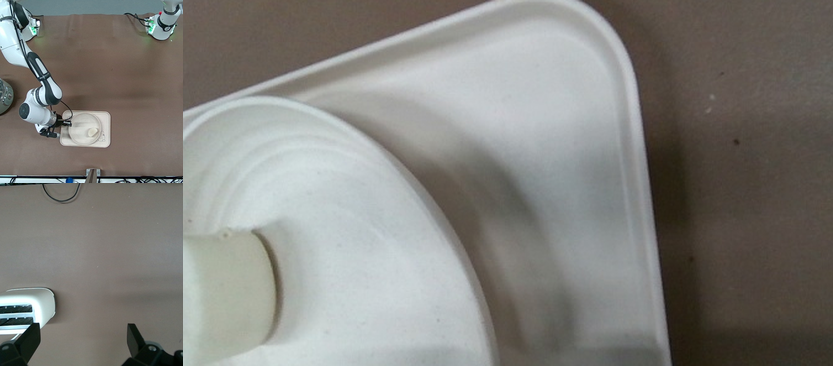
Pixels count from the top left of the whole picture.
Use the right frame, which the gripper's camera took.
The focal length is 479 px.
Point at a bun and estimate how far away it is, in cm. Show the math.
Pixel: (215, 301)
Edges: (205, 235), (218, 362)
Size in the image = √((218 − 205)² + (362 − 235)²) = 128 px
Real size ≈ 5.6 cm
Depth = focal length × real size ÷ size in the image = 479 × 5.6 ÷ 128 = 21.0 cm
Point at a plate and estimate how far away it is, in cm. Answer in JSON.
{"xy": [353, 345], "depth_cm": 20.9}
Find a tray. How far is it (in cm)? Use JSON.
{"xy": [586, 171], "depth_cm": 15.2}
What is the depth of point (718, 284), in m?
0.143
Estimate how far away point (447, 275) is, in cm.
18.0
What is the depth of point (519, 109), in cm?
15.9
